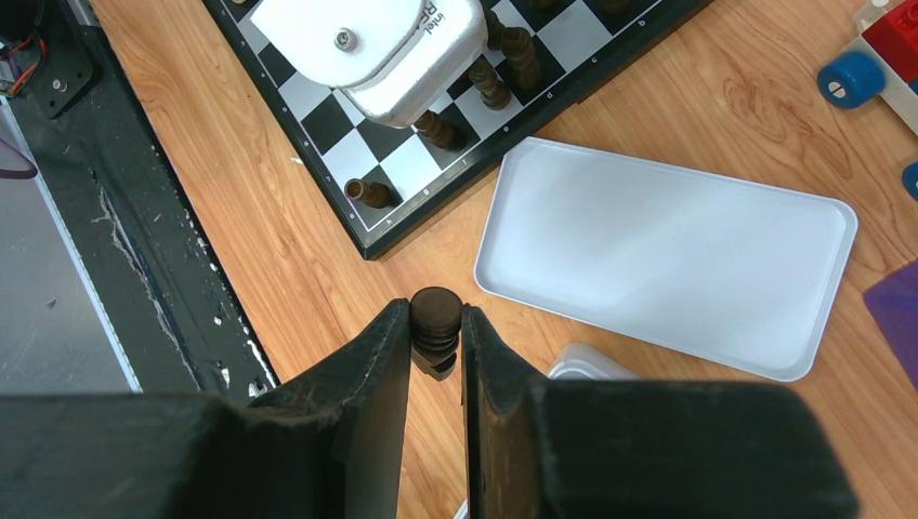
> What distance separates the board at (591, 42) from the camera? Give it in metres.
0.27 m
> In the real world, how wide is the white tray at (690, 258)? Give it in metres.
0.10 m
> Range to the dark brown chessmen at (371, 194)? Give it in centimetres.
29 cm
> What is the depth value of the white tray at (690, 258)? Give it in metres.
0.27 m
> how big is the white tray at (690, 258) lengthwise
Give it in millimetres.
192 mm
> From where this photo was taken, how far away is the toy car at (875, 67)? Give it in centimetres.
22 cm
